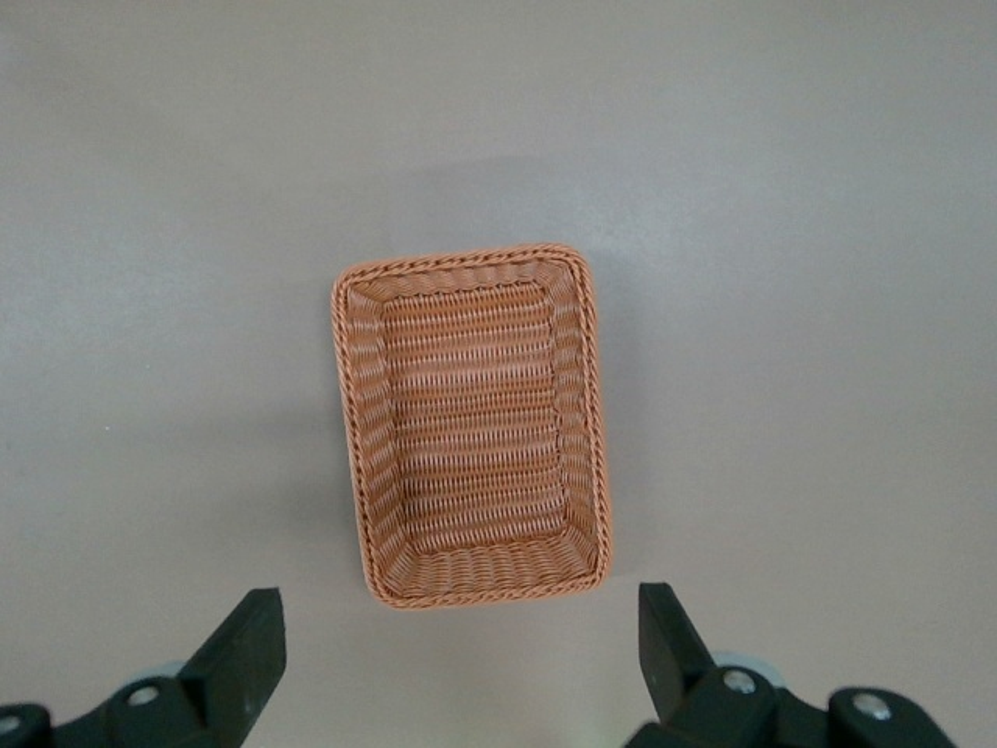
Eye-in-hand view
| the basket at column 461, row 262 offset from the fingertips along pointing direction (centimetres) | 41.0 |
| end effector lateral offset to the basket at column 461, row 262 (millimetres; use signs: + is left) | 22 |
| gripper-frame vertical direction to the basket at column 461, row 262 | up |
